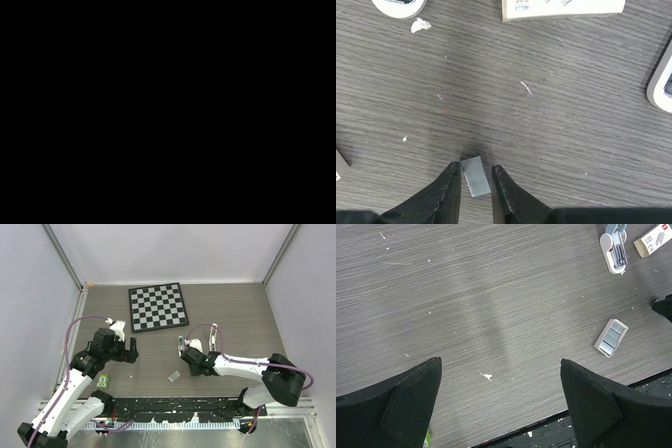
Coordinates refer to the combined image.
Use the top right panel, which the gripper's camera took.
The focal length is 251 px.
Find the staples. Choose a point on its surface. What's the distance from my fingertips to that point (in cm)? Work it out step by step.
Where the fingertips would meet: pixel (474, 170), depth ≈ 14.9 cm
Staples: pixel (475, 177), depth ≈ 15.5 cm
Ahead = object depth - fingertip depth = 15.5 - 14.9 = 0.6 cm
Right of the fingertips ≈ 0.0 cm
Down from the fingertips ≈ 0.5 cm
Total distance = √(ahead² + right² + down²) = √(0.6² + 0.0² + 0.5²) = 0.8 cm
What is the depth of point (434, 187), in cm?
10.5
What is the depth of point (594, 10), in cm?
11.2
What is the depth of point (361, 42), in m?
0.128
